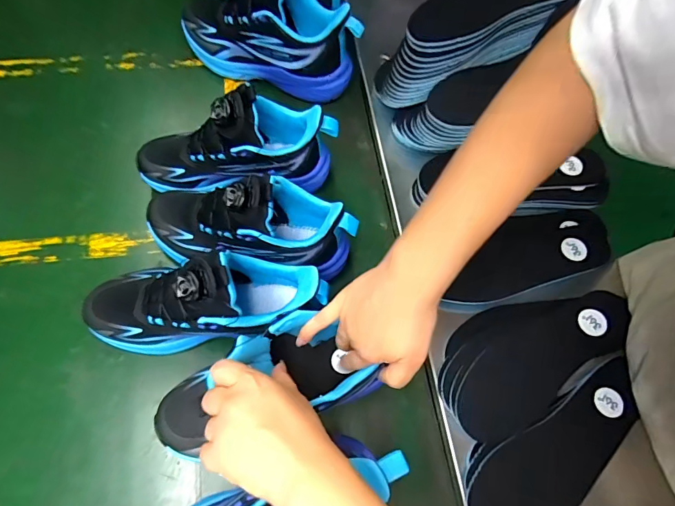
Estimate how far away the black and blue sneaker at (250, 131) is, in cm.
46.9
